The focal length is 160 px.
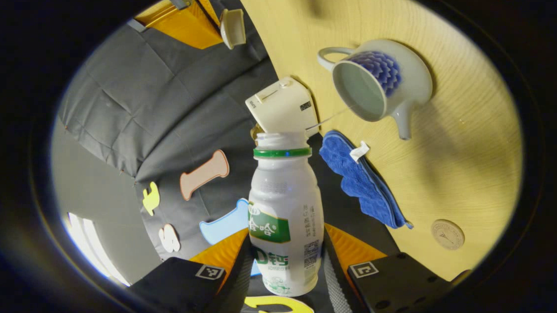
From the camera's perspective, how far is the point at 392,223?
0.29 m

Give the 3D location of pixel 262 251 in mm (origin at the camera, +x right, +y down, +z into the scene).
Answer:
(-13, 82, 100)

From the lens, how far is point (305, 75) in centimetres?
36.3

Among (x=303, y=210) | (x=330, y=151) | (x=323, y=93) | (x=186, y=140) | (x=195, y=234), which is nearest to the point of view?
(x=303, y=210)

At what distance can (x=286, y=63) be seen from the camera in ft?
1.35

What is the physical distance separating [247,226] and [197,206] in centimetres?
26.8

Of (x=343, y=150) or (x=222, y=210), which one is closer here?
(x=343, y=150)

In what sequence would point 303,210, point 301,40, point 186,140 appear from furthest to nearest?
point 186,140 > point 301,40 > point 303,210

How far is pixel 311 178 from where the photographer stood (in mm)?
104

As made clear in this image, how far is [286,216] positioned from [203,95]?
710 millimetres

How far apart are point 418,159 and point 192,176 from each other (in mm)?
828

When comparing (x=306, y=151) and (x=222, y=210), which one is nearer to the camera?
(x=306, y=151)

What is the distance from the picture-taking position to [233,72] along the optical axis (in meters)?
0.59

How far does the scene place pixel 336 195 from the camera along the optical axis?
52.3 cm

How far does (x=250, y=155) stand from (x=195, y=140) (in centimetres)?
34.3

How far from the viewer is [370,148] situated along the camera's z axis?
0.30m

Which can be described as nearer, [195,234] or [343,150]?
[343,150]

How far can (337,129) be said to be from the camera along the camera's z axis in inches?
16.18

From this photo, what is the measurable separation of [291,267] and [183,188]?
0.77 m

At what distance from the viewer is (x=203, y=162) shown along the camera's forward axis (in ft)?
2.28

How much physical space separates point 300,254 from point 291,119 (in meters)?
0.41

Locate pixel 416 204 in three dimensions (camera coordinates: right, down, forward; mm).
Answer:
(283, 112, 217)

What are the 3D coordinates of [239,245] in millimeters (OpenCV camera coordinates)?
(-31, 78, 102)
